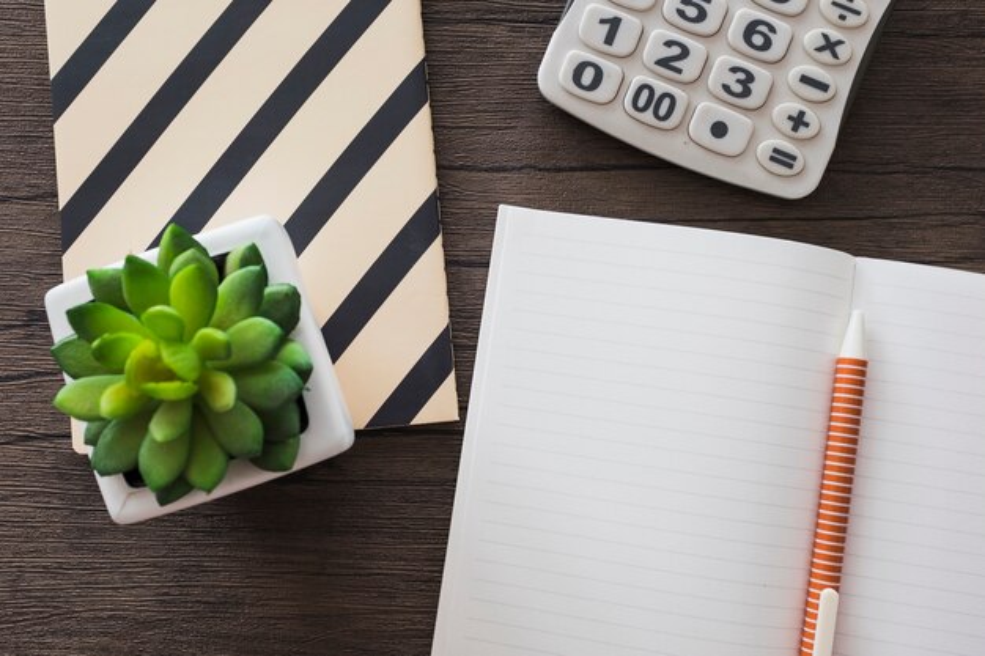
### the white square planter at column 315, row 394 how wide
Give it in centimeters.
roughly 8.9 cm

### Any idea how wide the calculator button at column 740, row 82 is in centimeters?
roughly 2.1 cm

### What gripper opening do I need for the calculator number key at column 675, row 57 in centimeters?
roughly 2.1 cm

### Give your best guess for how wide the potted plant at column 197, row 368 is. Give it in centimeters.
roughly 7.5 cm

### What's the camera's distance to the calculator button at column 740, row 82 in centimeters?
roughly 49.4 cm

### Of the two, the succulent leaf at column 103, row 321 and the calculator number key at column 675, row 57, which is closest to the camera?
the succulent leaf

